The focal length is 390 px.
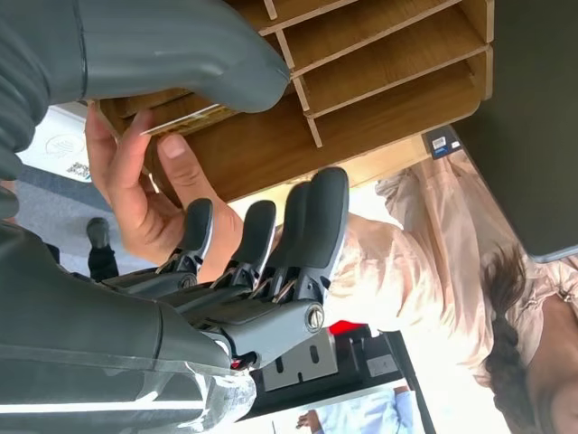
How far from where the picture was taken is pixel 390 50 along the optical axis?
0.216 metres

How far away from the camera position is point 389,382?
0.951 m

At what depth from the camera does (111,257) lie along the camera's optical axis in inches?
80.38

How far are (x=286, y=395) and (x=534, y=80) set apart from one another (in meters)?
0.945

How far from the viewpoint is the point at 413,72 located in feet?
0.686

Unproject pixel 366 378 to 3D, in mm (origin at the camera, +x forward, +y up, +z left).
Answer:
(988, -411, -196)

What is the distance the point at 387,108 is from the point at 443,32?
0.048 metres

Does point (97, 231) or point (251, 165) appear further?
point (97, 231)

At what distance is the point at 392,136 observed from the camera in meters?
0.228

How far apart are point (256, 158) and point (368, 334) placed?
1082 millimetres

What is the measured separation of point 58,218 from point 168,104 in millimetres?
1955

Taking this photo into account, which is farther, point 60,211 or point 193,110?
point 60,211

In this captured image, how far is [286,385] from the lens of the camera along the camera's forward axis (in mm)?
1006

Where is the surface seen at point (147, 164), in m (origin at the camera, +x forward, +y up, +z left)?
(0.233, 0.032, 0.085)

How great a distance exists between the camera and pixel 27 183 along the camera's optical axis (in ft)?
5.219

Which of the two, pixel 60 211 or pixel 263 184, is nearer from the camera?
pixel 263 184

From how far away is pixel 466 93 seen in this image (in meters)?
0.225
